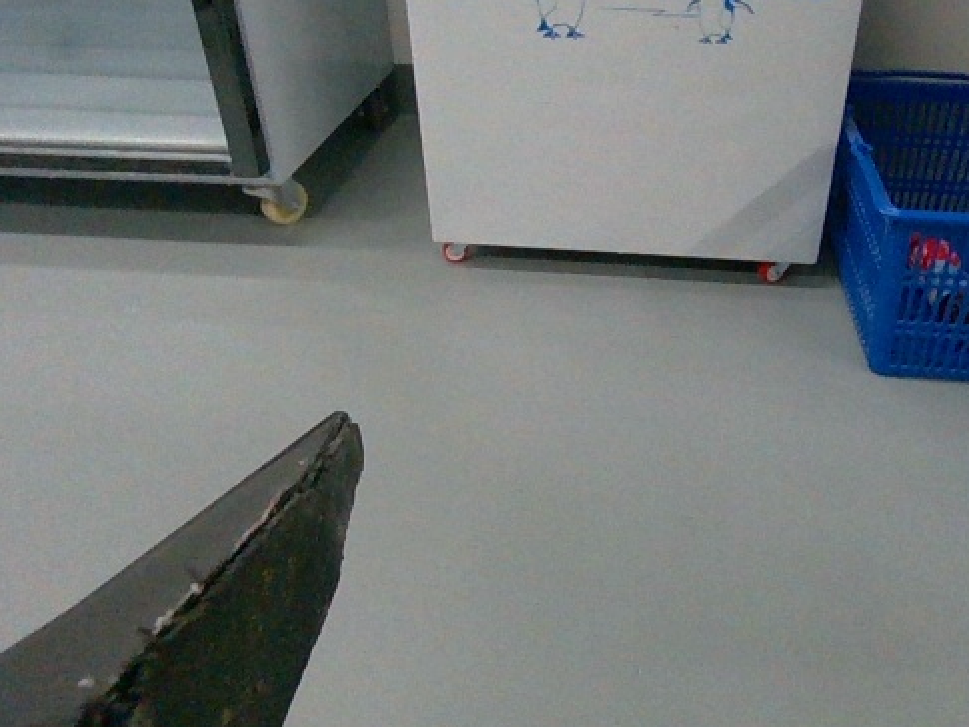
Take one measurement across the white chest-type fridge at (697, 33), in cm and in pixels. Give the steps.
Actual size ≈ 49.2 cm
Edges: (413, 33), (853, 33)
Size in the image = 853 − 413 = 440 px
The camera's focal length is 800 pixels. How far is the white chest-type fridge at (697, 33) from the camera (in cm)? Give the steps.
Depth = focal length × actual size / size in the image = 800 × 49.2 / 440 = 89.5 cm
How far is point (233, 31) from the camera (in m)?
0.876
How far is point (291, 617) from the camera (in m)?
0.083
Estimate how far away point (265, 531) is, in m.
0.076
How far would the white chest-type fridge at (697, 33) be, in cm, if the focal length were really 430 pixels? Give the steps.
Depth = focal length × actual size / size in the image = 430 × 49.2 / 440 = 48.1 cm
